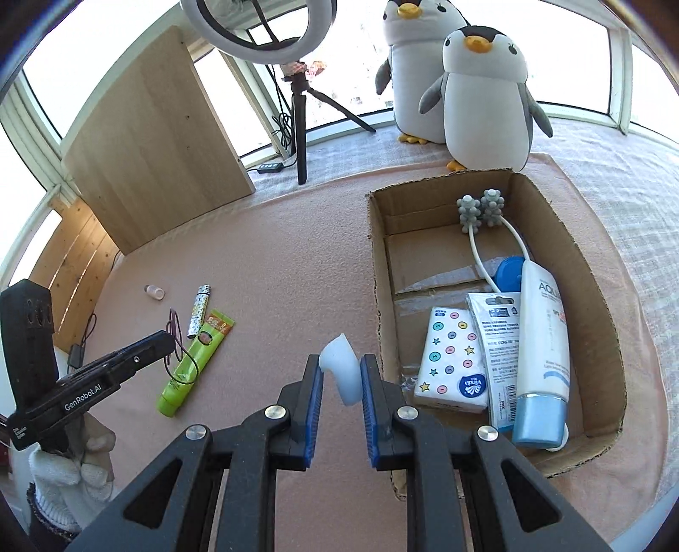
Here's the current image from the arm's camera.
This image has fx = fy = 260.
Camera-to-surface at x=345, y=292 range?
10.6 in
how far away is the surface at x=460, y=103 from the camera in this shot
8.6 in
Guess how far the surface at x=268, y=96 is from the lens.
15.3 in
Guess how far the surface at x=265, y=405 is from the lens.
9.1 in
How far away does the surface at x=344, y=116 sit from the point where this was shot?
18.5 in
